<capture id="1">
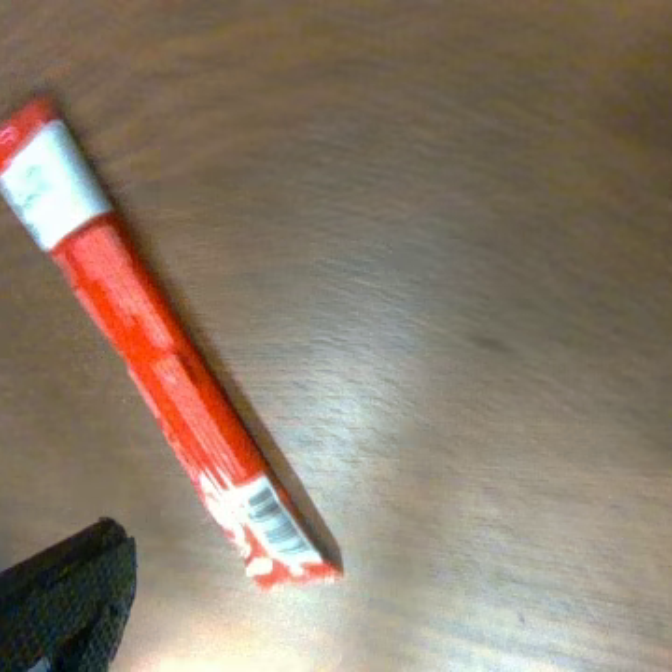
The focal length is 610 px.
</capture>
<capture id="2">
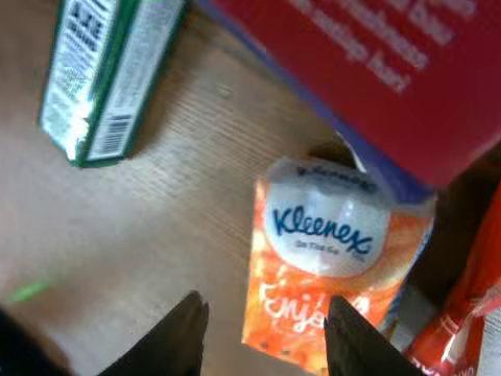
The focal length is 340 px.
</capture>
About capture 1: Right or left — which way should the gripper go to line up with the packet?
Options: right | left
left
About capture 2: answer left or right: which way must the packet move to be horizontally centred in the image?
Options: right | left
left
